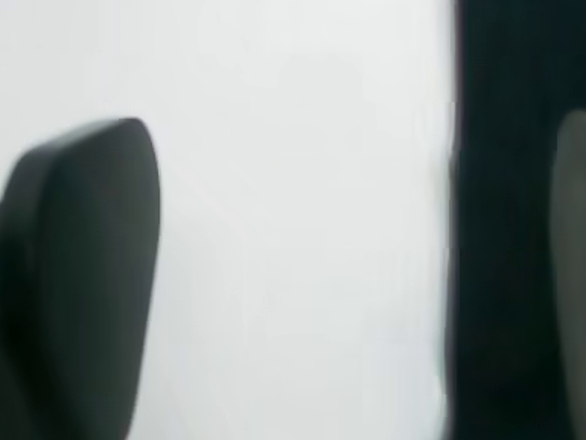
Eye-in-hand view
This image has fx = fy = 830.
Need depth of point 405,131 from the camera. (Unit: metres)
0.273
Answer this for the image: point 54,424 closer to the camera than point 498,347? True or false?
True
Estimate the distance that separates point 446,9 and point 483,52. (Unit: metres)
0.019
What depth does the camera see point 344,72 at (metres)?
0.285
